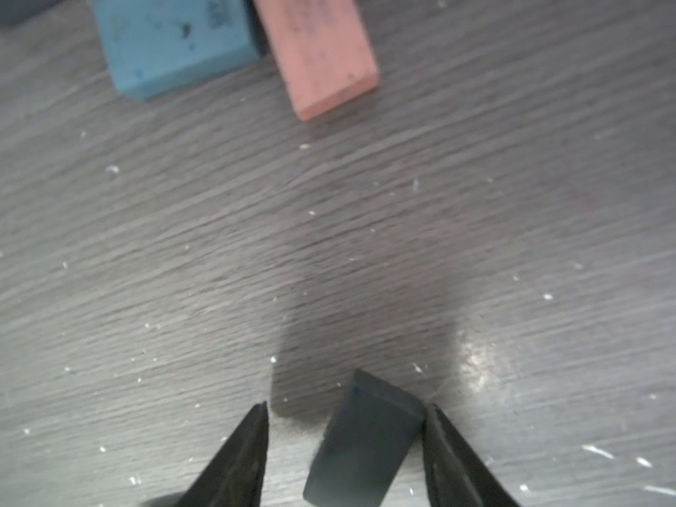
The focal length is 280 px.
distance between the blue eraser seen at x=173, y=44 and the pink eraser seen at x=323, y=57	1.7 inches
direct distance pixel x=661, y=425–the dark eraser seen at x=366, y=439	3.5 inches
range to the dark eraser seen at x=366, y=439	3.3 inches
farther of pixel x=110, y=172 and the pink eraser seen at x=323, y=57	Pixel x=110, y=172
